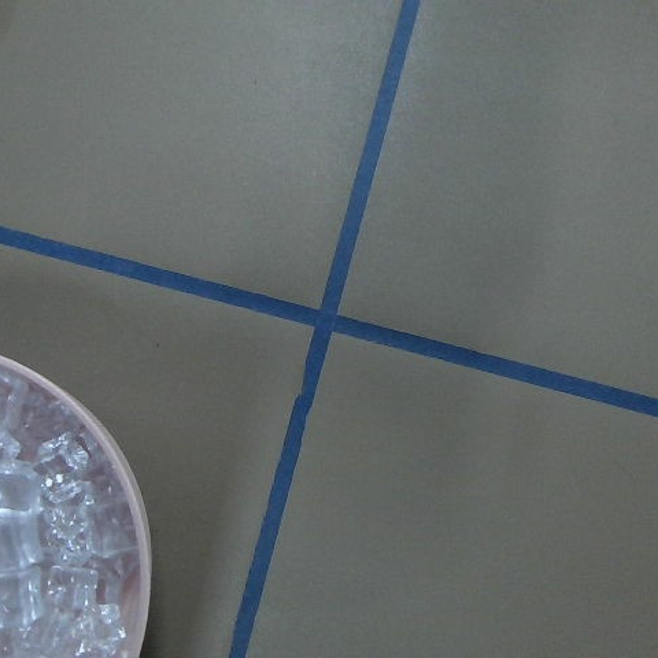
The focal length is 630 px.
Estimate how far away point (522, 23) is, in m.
0.38
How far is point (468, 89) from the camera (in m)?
0.37
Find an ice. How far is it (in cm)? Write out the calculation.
Pixel: (8, 490)
Edges: (8, 468), (8, 514)
Size in the image = 514 − 468 = 46 px
Actual size ≈ 2.3 cm
Distance = focal length × actual size ÷ size in the image = 630 × 2.3 ÷ 46 = 31.5 cm
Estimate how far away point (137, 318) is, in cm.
36.6
